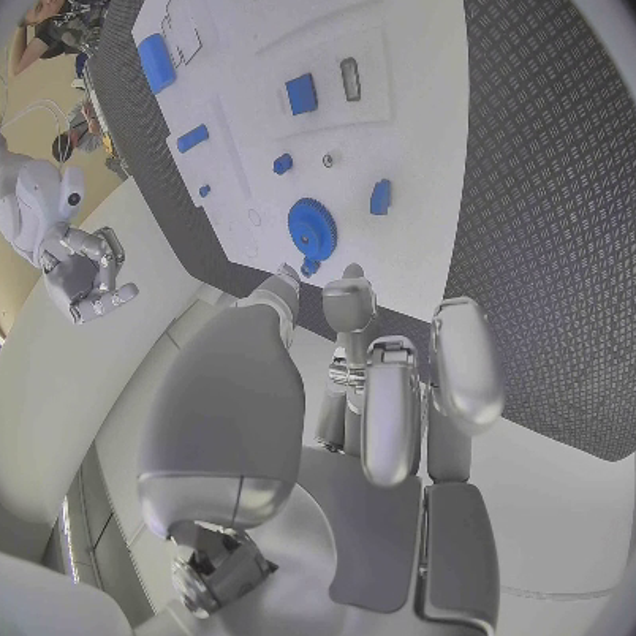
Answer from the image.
Which has the larger depth value, the spot at pixel (x=193, y=269) or the spot at pixel (x=238, y=117)? Answer in JSON.
Answer:
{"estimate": "spot at pixel (x=193, y=269)"}
How far off is the spot at pixel (x=147, y=220) from whoever took this picture? In mm, please. Answer in JSON.
Answer:
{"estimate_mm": 987}
Which is nearer to the camera, would you say: the spot at pixel (x=366, y=255) or the spot at pixel (x=353, y=174)? Answer in JSON.
Answer:
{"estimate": "spot at pixel (x=353, y=174)"}
Compute the norm of the vector from the spot at pixel (x=147, y=220) to the spot at pixel (x=238, y=122). In mm, please. Answer in JSON.
Answer:
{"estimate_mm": 1259}
What is the depth value of the spot at pixel (x=345, y=181)? In mm, please. Answer in JSON.
Answer:
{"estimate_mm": 171}
Does the spot at pixel (x=238, y=122) sit beyond the 300 millimeters mark from the camera? Answer in JSON.
Answer:
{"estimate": false}
